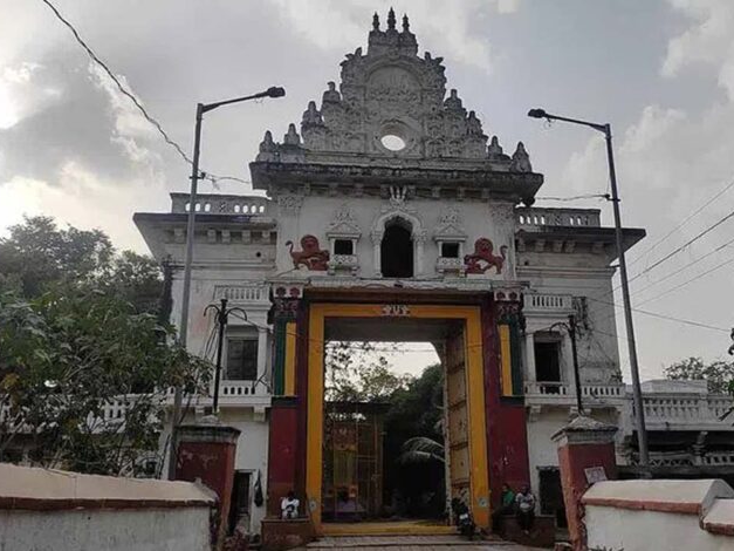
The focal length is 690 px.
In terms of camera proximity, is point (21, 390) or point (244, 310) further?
point (244, 310)

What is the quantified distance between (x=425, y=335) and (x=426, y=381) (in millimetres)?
11109

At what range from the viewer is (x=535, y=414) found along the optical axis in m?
17.4

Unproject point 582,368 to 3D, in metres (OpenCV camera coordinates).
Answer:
(5.82, 2.51, 18.68)

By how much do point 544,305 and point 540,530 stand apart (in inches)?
241

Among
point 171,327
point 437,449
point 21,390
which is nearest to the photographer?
point 21,390

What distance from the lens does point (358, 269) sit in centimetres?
1806

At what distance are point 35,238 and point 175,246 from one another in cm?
1085

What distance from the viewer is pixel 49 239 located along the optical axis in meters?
26.7

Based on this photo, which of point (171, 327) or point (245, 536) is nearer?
point (171, 327)

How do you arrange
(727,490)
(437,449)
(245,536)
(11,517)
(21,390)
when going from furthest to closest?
(437,449) → (245,536) → (21,390) → (727,490) → (11,517)

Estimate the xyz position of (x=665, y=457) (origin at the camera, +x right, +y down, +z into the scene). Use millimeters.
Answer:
(7442, 4540, 17300)

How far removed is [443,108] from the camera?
19842mm

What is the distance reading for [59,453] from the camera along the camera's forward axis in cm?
859

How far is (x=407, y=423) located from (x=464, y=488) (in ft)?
44.1

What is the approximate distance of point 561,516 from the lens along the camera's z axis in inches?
661

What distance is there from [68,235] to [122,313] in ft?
66.2

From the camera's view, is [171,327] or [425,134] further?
[425,134]

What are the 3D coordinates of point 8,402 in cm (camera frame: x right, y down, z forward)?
(-430, 152, 813)

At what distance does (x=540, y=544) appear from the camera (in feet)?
48.2

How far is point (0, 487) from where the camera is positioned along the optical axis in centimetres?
367

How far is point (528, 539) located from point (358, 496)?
10258 millimetres

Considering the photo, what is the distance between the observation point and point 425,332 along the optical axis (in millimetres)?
20049
